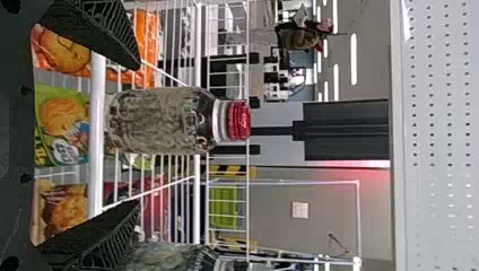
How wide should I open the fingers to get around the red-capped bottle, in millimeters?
62 millimeters, roughly.
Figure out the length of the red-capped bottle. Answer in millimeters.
Probably 134 millimeters.
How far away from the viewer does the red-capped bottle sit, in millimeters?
Roughly 214 millimeters from the viewpoint.
